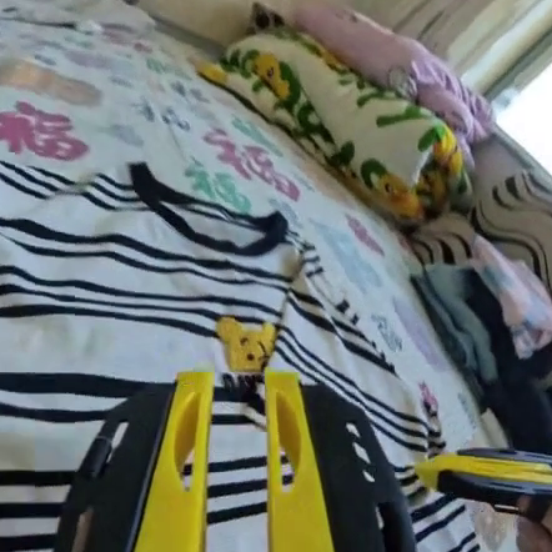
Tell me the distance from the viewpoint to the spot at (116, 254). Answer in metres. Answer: Depth: 0.325 metres.
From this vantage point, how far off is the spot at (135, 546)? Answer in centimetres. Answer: Looks like 5.3 centimetres.
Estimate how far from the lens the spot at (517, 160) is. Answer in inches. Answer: About 54.3 inches.
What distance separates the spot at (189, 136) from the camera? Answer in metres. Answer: The camera is 0.682 metres from the spot at (189, 136).
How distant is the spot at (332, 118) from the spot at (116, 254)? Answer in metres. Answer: Approximately 1.155 metres.
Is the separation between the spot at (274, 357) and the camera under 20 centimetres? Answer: No.
